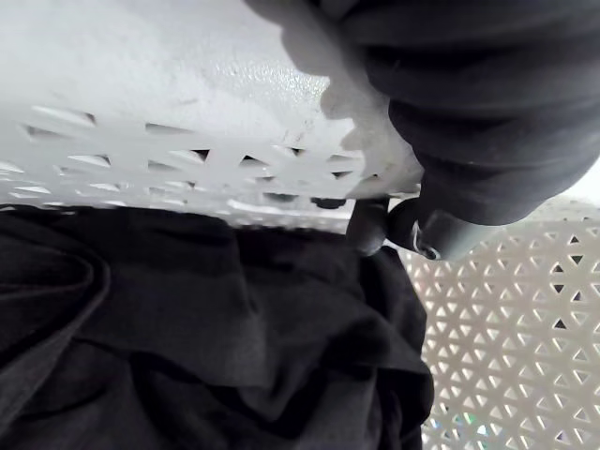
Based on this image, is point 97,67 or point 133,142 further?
point 133,142

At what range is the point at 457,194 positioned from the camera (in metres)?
0.070

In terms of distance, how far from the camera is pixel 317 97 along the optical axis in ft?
0.188

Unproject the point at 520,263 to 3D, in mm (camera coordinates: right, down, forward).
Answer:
(131, 20, 174)

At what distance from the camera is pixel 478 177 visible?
0.062 m

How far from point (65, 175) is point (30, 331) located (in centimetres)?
5.2

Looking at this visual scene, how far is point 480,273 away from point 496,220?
144mm

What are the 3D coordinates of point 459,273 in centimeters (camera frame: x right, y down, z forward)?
(10.9, 3.0, 20.3)

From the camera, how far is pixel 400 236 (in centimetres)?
10.8

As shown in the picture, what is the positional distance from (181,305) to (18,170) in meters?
0.065

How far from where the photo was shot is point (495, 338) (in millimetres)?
182

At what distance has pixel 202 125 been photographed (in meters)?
0.062

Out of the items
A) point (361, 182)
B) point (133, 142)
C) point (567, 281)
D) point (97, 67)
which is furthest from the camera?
point (567, 281)

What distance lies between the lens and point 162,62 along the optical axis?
45 mm

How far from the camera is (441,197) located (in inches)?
2.95

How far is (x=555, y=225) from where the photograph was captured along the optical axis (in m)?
0.158

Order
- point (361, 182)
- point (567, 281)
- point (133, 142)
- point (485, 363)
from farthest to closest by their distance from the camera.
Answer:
point (485, 363), point (567, 281), point (361, 182), point (133, 142)

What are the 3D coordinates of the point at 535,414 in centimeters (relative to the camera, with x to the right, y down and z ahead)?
(13.1, 10.5, 16.0)

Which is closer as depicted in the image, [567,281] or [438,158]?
[438,158]

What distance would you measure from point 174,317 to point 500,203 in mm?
113

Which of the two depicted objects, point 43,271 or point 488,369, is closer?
point 43,271

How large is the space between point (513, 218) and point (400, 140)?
0.034 m

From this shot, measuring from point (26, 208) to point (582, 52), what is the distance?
16.2 centimetres
